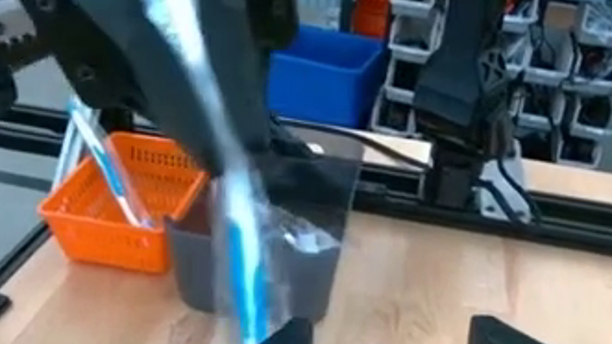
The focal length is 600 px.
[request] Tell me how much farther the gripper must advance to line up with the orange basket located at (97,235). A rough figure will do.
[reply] 37 cm
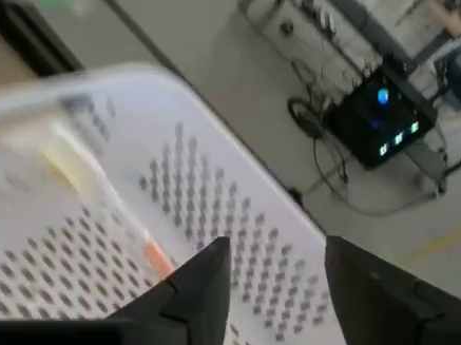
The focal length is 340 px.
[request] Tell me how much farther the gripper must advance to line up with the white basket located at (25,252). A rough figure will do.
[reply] 6 cm
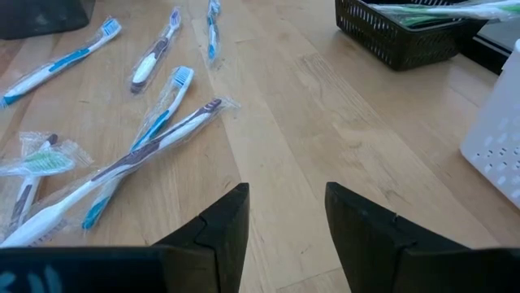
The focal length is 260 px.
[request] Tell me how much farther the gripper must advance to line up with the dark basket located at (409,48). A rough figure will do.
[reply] 18 cm
